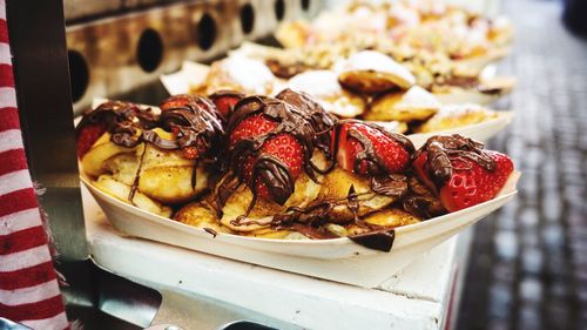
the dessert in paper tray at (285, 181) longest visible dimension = 16.9cm
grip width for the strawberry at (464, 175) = 3.5cm
